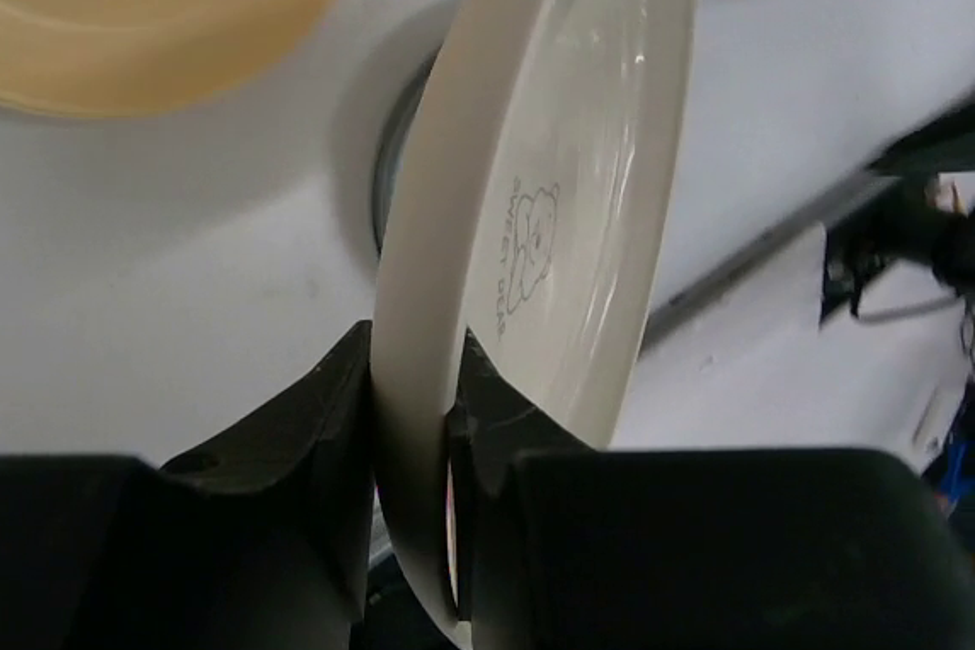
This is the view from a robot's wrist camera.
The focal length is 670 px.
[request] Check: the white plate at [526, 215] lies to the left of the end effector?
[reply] no
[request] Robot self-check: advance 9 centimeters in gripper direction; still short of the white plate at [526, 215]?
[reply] no
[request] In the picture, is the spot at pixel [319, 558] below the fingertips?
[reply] yes
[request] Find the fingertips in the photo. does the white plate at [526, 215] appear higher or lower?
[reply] higher
